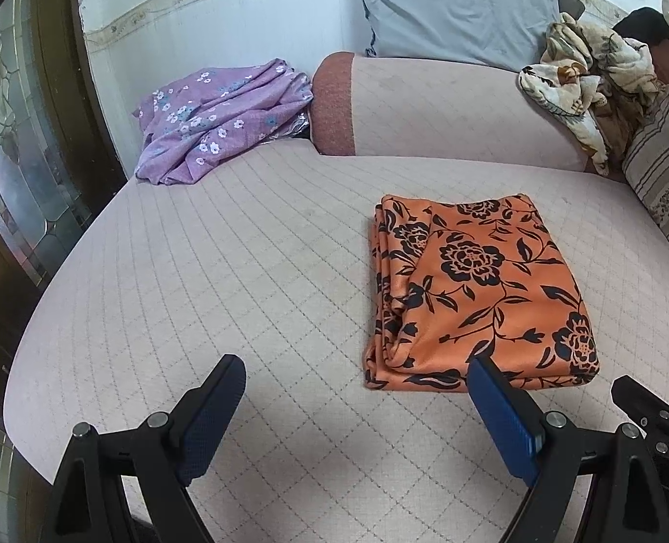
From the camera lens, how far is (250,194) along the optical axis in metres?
0.519

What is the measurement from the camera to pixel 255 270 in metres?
0.377

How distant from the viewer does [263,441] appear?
0.225 m

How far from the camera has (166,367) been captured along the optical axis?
28.2 cm

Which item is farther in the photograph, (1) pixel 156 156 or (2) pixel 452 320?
(1) pixel 156 156

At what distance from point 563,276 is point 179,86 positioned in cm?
103.2

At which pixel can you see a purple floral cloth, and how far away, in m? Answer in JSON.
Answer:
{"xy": [214, 121], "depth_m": 0.574}

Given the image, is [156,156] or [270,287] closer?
[270,287]

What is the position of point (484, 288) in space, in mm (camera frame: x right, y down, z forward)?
(152, 17, 276)

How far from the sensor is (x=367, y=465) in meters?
0.203

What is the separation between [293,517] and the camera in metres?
0.176

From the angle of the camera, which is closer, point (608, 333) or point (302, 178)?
point (608, 333)

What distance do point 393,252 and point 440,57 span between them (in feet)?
2.010

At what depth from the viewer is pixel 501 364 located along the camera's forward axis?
0.702 ft

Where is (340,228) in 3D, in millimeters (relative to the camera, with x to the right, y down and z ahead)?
(8, -62, 427)

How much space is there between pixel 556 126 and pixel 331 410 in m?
0.761

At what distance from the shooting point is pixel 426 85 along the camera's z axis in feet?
1.804

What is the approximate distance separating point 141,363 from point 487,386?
0.350 metres
